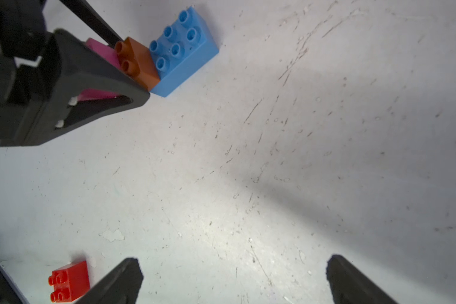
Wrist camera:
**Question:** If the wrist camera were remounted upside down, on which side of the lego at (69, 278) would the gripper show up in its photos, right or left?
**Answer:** Left

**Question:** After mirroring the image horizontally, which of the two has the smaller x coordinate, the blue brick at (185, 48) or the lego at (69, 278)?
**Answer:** The blue brick

